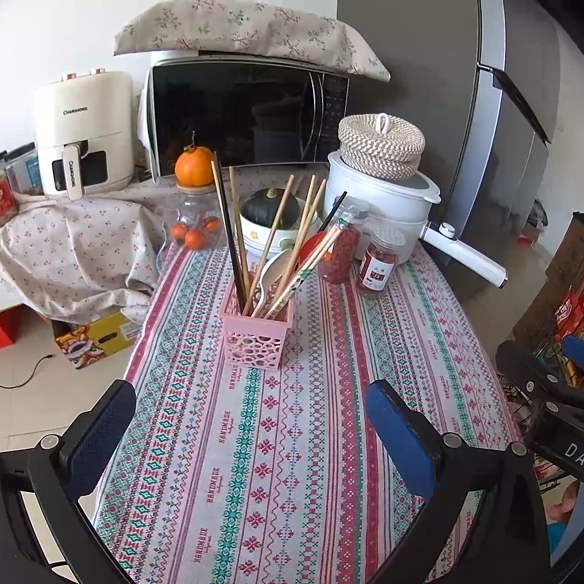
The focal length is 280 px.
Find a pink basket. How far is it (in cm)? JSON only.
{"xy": [254, 341], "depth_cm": 31.1}
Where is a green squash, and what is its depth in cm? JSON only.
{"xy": [261, 205], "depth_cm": 47.2}
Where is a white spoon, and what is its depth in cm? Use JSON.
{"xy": [272, 272], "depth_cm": 30.5}
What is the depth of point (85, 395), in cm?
60.6
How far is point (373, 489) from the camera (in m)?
0.233
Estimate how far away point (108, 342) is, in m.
0.673
